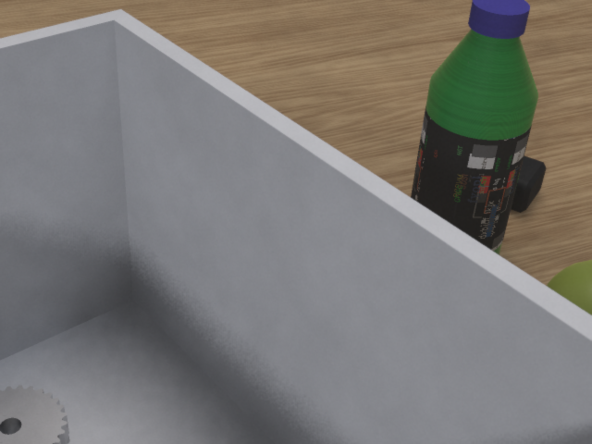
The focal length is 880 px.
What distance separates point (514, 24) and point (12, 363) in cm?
31.1

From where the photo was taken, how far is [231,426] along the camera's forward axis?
1.388 ft

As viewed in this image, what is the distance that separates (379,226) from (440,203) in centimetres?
21.6

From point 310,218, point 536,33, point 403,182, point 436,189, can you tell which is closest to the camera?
point 310,218

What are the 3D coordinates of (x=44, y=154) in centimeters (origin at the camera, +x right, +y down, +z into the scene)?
(-11.6, -3.1, 40.5)

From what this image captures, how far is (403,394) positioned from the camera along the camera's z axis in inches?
12.60

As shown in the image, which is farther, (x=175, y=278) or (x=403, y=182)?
(x=403, y=182)

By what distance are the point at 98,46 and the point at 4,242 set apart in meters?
0.103

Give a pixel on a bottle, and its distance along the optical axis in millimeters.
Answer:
(478,124), 469 millimeters

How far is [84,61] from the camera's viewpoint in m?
0.394

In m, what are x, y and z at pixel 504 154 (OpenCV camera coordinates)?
(0.115, -0.037, 0.482)

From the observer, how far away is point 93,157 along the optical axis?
42.4cm

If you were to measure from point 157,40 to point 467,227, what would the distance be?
0.723ft

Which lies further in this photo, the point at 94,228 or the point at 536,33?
the point at 536,33

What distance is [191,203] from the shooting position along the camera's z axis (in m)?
0.397

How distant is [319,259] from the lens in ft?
1.090

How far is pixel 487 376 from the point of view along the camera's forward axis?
281 mm

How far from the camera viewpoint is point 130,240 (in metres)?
0.465
